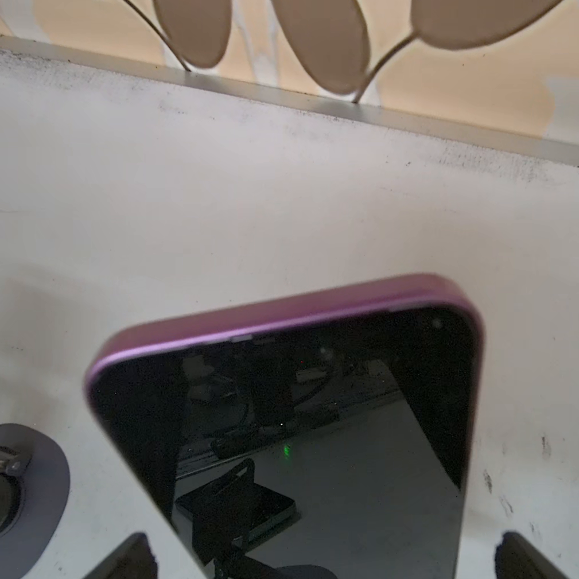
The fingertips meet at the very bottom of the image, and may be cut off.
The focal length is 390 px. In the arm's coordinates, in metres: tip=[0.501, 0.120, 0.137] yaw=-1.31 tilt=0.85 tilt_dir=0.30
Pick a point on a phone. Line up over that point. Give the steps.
Phone: pixel (321, 385)
Where the gripper would land: (322, 550)
Error right in the picture ≈ 0.002 m
Error up in the picture ≈ 0.030 m
Picture right, in the arm's axes = (cos(yaw), sin(yaw)) = (cos(-1.31), sin(-1.31)) = (0.258, -0.966)
Picture up, in the arm's axes = (-sin(yaw), cos(yaw)) = (0.966, 0.258)
Move = error right · picture right + error up · picture up = 0.002 · (0.258, -0.966) + 0.030 · (0.966, 0.258) = (0.029, 0.006) m
New position = tip + move = (0.501, 0.120) + (0.029, 0.006) = (0.530, 0.126) m
Distance to move = √(0.029² + 0.006²) = 0.030 m
Lined up before moving (within 0.02 m)? 0.030 ≥ 0.02, so no
